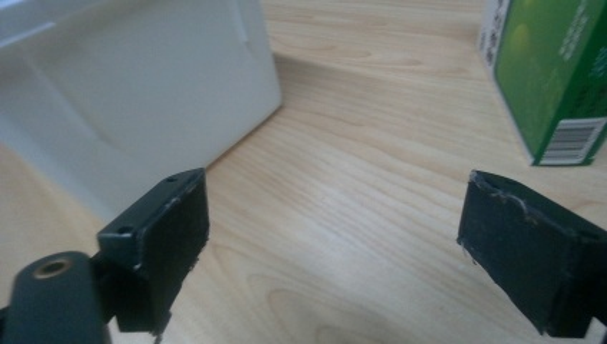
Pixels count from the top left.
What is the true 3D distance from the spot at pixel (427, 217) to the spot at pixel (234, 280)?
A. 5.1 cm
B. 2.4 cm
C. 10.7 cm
C.
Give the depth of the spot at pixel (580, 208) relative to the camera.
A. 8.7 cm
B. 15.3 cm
B.
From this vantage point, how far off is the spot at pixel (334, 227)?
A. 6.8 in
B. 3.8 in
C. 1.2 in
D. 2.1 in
A.
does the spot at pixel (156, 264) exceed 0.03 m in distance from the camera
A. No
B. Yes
B.
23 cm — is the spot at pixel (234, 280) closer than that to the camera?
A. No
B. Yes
B.
